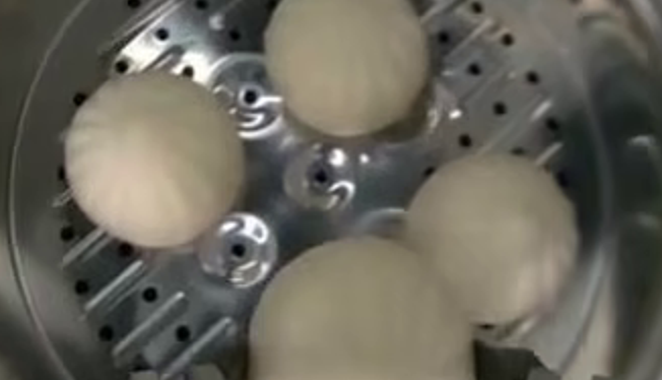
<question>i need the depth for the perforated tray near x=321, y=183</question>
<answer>31.6 cm</answer>
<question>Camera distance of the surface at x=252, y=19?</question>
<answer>33.1 cm</answer>
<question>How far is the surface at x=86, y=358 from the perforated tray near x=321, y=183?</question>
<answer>13.0 cm</answer>
